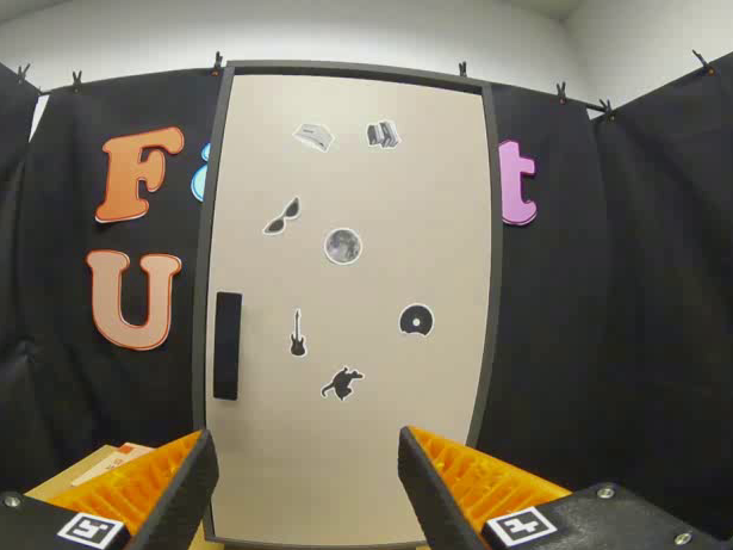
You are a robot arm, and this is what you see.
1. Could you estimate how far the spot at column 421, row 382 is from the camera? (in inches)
18.1 in or so.
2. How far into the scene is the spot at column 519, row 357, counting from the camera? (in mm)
1142 mm from the camera.
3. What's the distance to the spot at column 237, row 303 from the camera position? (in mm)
419 mm, roughly.
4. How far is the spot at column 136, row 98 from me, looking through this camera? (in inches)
Looks like 38.3 in.
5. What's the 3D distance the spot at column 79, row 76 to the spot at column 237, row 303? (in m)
1.357 m or so.
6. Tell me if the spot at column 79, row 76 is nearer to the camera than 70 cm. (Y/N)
N
